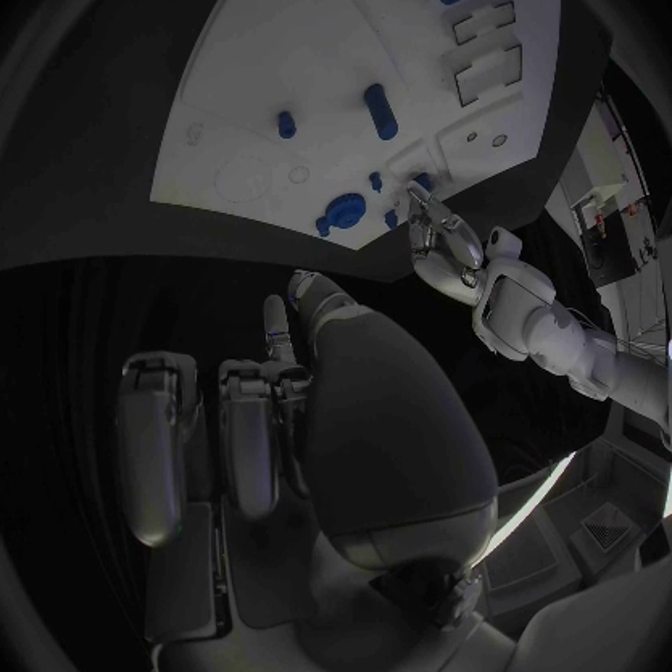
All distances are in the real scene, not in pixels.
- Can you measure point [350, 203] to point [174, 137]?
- About 0.22 m, straight-line.
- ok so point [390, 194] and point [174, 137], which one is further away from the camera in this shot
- Point [390, 194] is further away.
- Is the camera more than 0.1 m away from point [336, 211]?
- Yes
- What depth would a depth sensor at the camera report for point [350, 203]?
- I'd say 0.28 m.
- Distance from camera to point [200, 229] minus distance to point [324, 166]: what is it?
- The gap is 0.04 m.
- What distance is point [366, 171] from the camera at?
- Point [366, 171] sits about 0.24 m away.
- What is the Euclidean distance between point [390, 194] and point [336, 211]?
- That's roughly 0.09 m.
